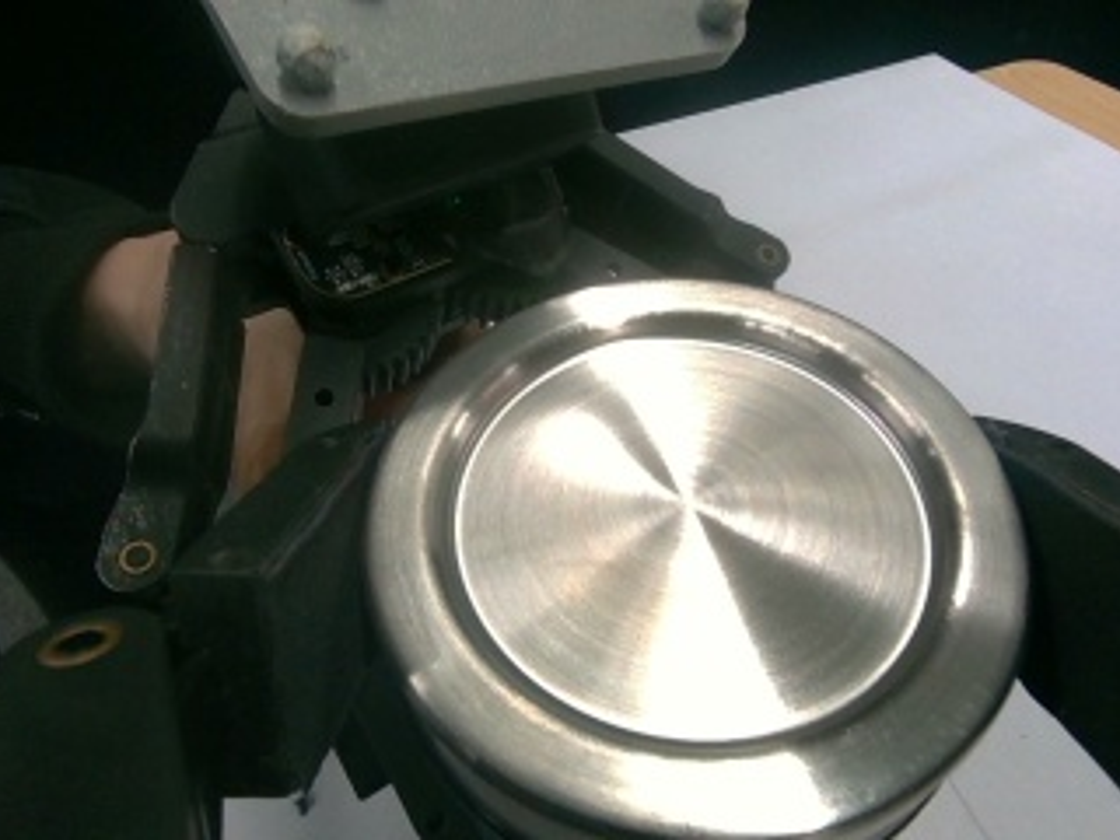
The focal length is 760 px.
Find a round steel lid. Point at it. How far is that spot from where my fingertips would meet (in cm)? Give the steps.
Where the fingertips would meet: pixel (667, 478), depth ≈ 11.2 cm
Round steel lid: pixel (698, 565), depth ≈ 7.3 cm
Forward = object depth - fingertip depth = 7.3 - 11.2 = -3.9 cm
Right of the fingertips ≈ 0.0 cm
Down from the fingertips ≈ 0.6 cm
Total distance = sqrt(forward^2 + right^2 + down^2) = sqrt((-3.9)^2 + 0.0^2 + 0.6^2) = 3.9 cm
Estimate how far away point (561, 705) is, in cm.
6.6
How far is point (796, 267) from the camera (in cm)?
38.4
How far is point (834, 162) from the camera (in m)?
0.450
